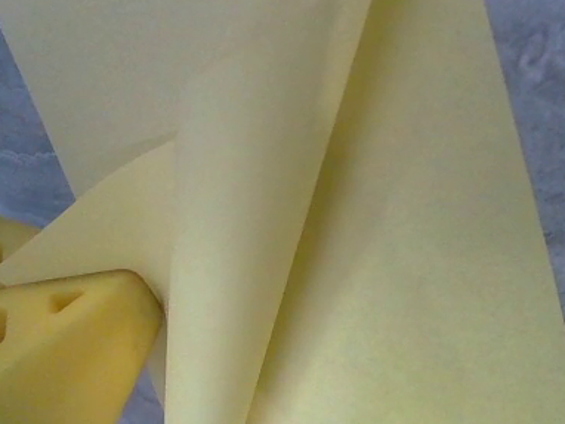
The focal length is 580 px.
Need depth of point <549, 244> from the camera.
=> approximately 5.8 centimeters
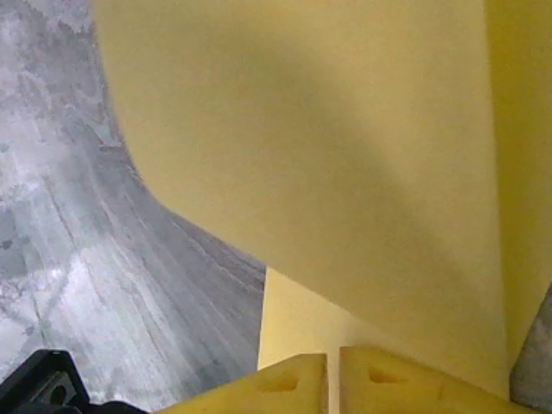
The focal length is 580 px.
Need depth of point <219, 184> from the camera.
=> approximately 12.2 centimeters
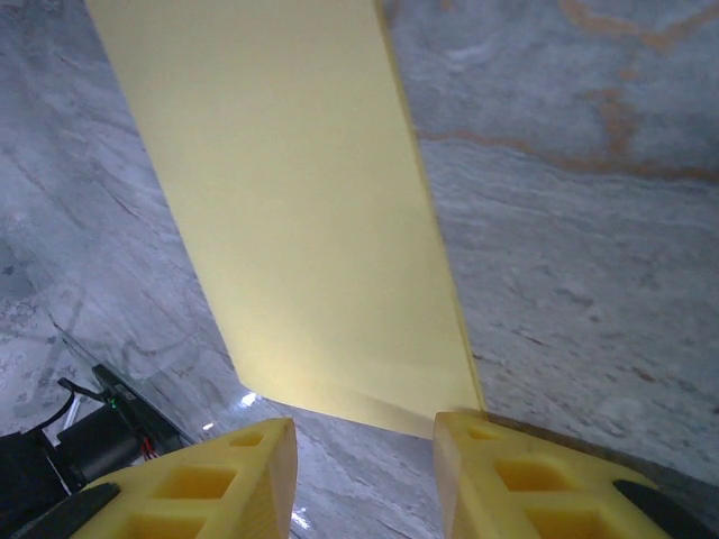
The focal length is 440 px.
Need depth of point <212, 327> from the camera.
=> approximately 18.2 centimeters
